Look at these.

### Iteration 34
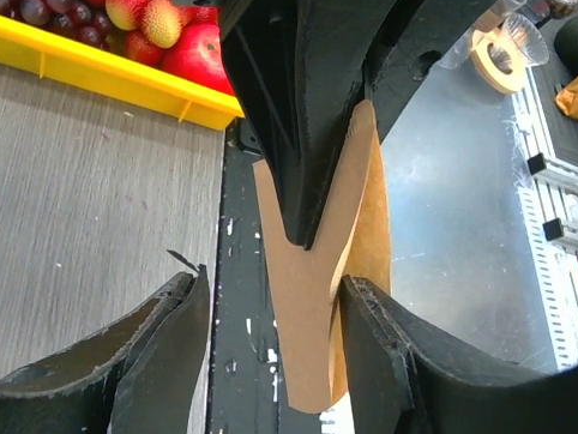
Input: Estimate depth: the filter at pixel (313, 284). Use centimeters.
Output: 17.5

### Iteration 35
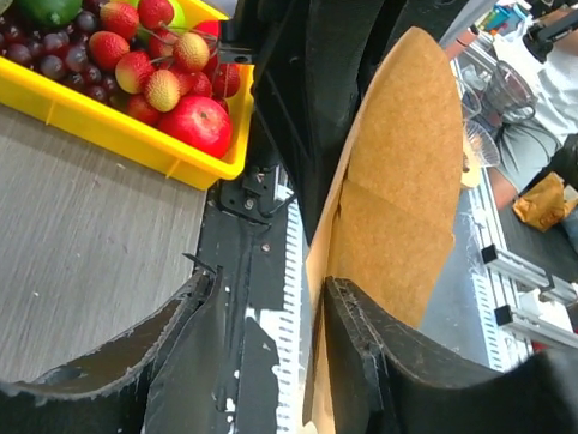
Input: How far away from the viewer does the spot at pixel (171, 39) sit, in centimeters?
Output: 50.2
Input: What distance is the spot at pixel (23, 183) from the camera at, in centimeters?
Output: 41.1

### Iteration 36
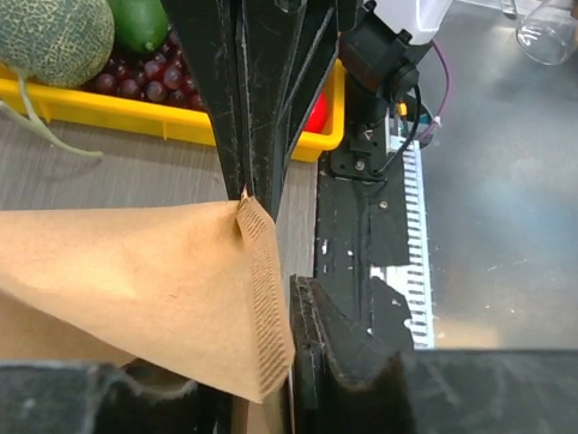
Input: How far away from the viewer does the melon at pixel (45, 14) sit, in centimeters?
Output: 39.8
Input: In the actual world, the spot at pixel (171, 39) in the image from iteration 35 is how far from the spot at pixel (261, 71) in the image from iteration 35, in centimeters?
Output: 34.6
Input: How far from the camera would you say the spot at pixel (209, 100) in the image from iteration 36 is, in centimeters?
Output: 14.1
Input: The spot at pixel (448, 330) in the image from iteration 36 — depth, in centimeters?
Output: 49.1
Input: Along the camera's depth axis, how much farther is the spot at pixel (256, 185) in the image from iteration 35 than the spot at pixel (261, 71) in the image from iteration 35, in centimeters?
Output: 35.6
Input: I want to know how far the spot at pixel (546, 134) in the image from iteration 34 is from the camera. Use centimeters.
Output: 81.4
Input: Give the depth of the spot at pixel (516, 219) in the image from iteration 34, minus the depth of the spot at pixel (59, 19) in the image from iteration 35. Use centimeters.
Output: 24.3
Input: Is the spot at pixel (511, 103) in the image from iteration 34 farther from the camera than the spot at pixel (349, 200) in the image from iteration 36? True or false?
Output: True.
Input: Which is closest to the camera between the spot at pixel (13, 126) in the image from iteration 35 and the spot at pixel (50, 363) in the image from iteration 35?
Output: spot at pixel (50, 363) in the image from iteration 35
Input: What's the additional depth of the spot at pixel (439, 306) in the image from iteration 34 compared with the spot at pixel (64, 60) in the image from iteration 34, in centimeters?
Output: 15.4
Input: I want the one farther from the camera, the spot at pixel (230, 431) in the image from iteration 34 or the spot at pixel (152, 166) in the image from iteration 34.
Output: spot at pixel (152, 166) in the image from iteration 34
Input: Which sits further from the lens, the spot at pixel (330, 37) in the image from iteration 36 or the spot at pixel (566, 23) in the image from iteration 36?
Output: spot at pixel (566, 23) in the image from iteration 36
